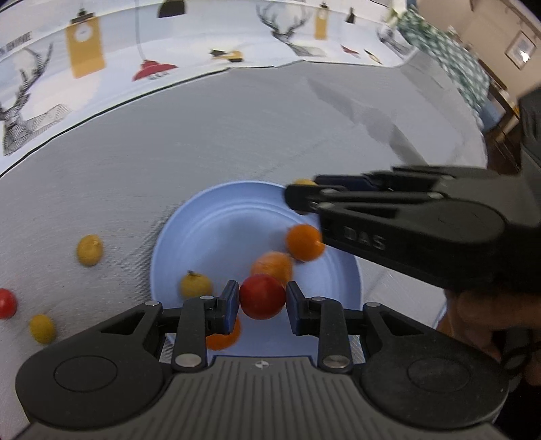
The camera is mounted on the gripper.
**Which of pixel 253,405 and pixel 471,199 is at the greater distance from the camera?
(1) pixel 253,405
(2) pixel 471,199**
(2) pixel 471,199

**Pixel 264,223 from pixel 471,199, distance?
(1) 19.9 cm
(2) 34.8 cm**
(1) 19.9 cm

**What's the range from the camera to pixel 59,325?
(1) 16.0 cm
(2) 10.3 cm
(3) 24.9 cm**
(1) 16.0 cm

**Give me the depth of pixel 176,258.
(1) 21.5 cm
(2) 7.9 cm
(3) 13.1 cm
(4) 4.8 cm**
(1) 21.5 cm

